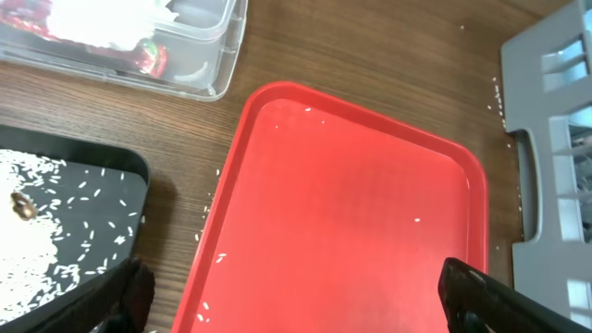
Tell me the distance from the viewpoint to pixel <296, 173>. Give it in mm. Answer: 312 mm
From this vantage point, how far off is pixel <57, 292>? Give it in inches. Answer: 9.1 in
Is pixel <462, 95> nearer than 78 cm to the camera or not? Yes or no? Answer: yes
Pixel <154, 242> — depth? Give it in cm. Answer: 26.1 cm
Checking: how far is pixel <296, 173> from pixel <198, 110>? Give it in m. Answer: 0.119 m
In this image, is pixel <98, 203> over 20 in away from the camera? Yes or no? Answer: no
